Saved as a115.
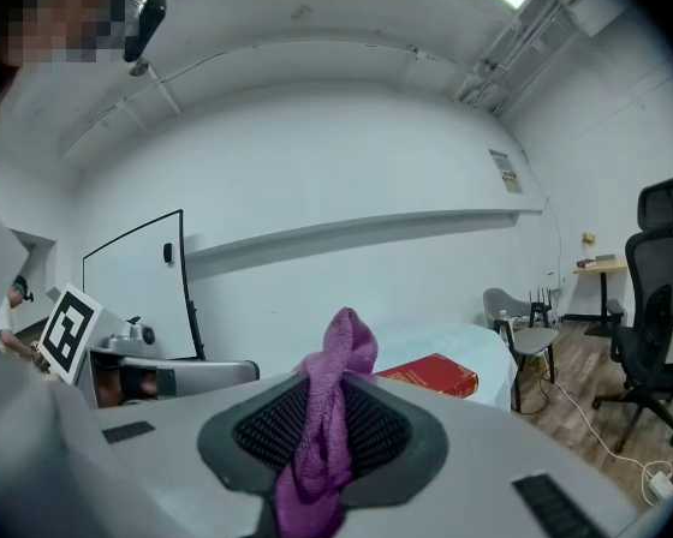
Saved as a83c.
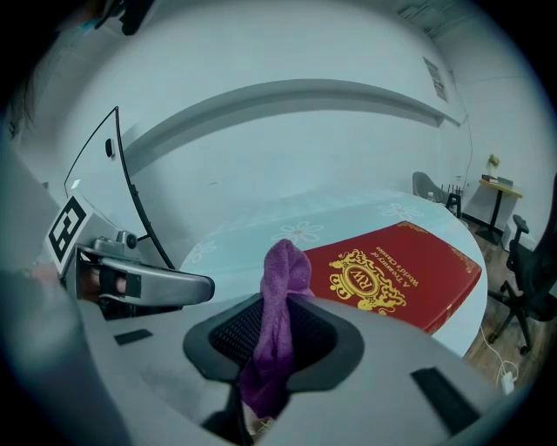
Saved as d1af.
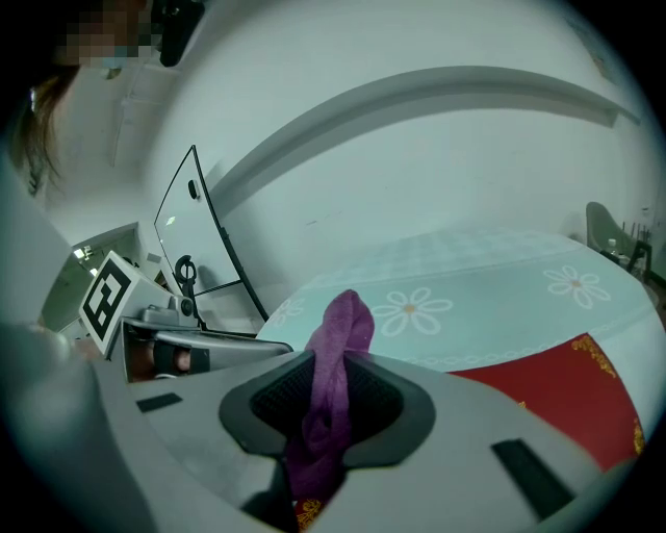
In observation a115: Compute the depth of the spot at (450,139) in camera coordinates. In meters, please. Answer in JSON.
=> {"answer_m": 1.43}
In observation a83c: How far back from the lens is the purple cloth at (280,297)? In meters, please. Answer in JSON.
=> {"answer_m": 0.10}
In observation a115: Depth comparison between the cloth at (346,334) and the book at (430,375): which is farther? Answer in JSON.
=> {"answer": "book"}
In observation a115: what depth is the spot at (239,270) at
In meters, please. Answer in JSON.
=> {"answer_m": 1.13}
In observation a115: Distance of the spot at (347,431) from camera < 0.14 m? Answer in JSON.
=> {"answer": true}
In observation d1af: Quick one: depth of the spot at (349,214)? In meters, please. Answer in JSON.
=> {"answer_m": 0.79}
